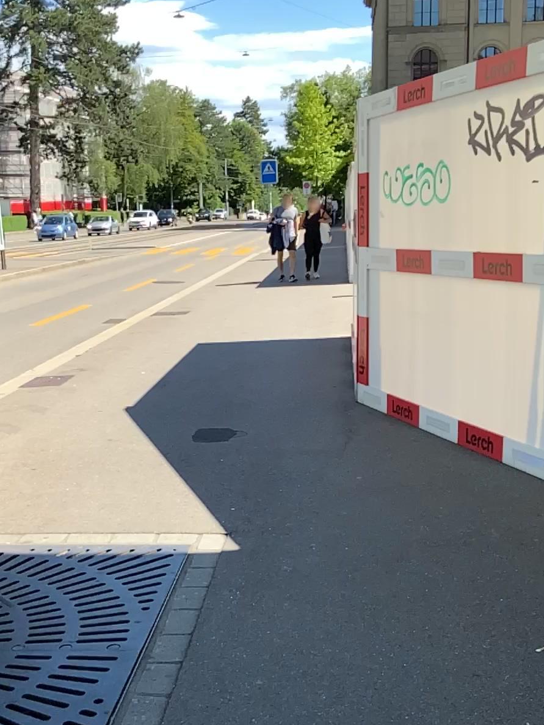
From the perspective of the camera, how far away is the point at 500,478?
4.97 metres

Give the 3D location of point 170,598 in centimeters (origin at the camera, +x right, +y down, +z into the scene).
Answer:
(-39, 91, 370)

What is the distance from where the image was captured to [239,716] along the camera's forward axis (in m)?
2.74

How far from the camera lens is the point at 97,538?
4338 mm

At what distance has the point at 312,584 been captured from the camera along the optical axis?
3.74 metres

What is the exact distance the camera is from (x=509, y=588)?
3595mm

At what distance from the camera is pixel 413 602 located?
11.5 feet

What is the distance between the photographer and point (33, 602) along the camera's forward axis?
3710mm

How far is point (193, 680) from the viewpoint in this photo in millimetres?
2984

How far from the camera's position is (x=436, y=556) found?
3.95 metres
